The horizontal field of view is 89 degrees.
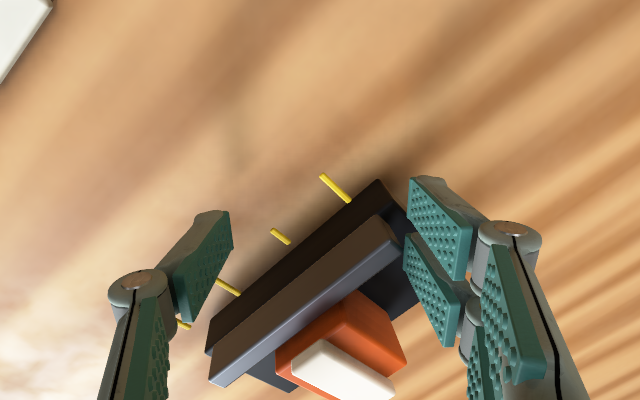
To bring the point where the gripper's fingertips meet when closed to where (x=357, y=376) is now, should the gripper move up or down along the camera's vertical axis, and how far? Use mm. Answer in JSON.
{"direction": "down", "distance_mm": 63}

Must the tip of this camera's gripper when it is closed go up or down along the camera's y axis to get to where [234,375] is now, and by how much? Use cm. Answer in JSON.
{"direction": "down", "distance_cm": 7.2}

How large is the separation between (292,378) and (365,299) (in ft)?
0.175

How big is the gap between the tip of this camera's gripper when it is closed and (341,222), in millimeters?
45

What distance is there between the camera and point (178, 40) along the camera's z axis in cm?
13.3

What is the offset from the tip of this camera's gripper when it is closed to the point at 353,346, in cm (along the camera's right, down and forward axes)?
(1.6, 5.0, 2.0)

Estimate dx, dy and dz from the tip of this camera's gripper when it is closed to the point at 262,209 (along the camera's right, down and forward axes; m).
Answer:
(-0.031, -0.012, 0.047)

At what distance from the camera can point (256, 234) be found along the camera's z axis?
184mm

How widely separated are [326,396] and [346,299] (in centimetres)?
5.4

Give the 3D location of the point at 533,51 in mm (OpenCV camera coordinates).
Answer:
(102, -71, 155)

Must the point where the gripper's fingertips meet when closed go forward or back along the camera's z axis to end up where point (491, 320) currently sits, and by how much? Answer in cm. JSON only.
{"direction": "back", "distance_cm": 5.9}

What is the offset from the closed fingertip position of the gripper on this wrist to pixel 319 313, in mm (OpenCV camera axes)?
(0, 36, 23)

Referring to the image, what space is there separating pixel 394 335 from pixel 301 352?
5.6 cm

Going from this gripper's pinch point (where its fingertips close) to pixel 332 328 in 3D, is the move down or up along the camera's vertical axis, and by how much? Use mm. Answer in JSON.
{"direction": "down", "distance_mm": 40}

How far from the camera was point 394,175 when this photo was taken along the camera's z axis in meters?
0.178

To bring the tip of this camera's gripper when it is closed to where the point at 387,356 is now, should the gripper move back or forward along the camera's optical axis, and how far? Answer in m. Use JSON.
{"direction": "forward", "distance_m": 0.027}

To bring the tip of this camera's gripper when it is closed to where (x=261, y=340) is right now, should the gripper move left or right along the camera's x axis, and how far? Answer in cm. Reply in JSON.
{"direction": "left", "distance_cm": 2.8}

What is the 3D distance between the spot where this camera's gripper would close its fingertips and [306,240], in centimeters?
5.7

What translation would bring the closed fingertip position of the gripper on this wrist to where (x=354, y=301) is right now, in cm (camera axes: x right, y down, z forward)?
(1.8, 3.4, 3.3)

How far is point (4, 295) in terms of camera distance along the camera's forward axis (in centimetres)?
18.0
